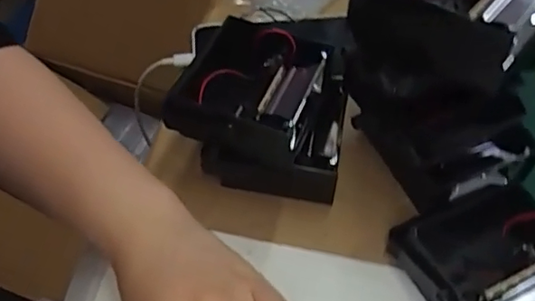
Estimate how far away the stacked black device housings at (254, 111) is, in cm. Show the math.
Edges: (254, 22), (254, 192)
Actual size ≈ 12.0 cm
Size in the image = 192 − 22 = 170 px
Focal length ≈ 560 px
Distance from the camera = focal length × actual size ÷ size in the image = 560 × 12.0 ÷ 170 = 39.5 cm
